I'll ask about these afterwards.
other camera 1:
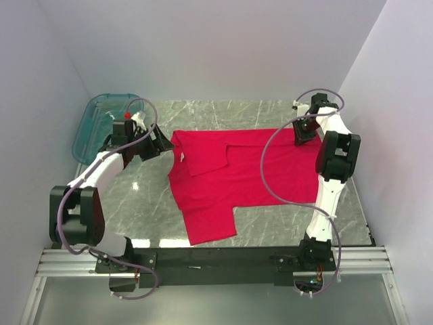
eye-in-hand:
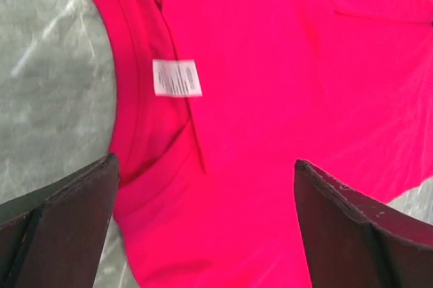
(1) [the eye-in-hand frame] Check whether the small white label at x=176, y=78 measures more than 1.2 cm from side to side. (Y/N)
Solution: Y
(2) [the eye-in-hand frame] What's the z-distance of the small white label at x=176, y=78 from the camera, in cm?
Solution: It's roughly 24.3 cm from the lens.
